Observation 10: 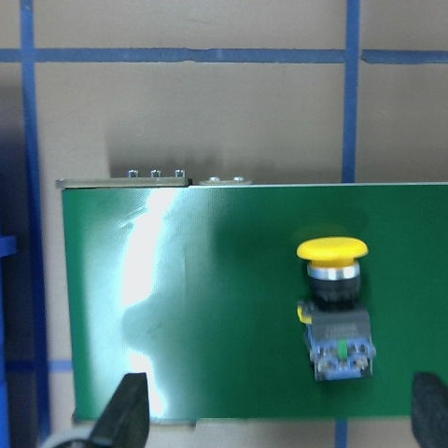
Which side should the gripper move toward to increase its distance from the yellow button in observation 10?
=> Left
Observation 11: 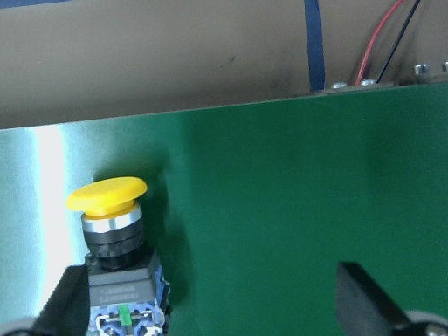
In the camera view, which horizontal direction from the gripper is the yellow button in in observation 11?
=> Left
